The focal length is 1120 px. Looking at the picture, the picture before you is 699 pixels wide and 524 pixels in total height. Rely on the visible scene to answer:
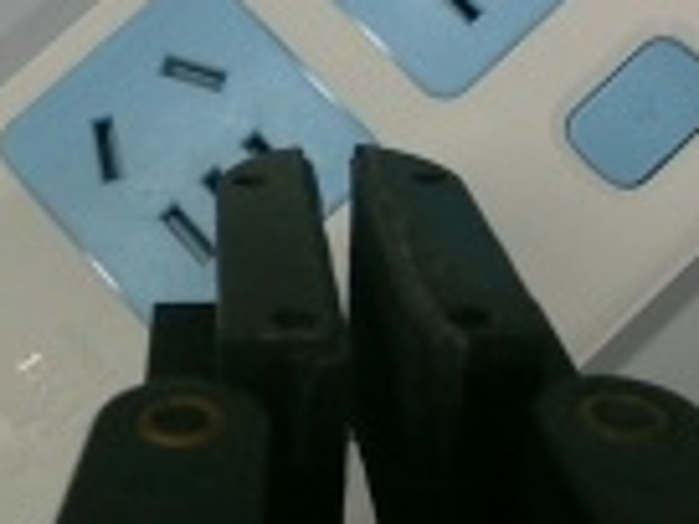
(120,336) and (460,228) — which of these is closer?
(460,228)

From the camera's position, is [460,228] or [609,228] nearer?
[460,228]

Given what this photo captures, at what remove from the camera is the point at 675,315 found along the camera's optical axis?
15.9 cm

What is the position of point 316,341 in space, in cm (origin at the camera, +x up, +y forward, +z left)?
(-0.5, 7.6, 0.2)

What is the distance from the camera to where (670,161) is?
13.2 cm

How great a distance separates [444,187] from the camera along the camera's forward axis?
0.09 m

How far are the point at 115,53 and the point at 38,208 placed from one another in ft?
0.07

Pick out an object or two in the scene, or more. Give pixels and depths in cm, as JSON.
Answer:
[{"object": "end socket", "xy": [182, 151], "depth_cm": 13.0}]

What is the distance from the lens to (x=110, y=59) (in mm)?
132

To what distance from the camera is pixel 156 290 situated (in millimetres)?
128

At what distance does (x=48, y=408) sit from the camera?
0.415 ft

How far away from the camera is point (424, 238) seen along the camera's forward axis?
86 millimetres

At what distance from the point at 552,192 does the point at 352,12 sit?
32 millimetres

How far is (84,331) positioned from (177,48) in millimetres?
35

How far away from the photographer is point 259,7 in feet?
0.44

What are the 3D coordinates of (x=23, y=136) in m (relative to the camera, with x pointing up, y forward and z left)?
(0.015, 0.130, 0.039)

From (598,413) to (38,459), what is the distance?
75mm
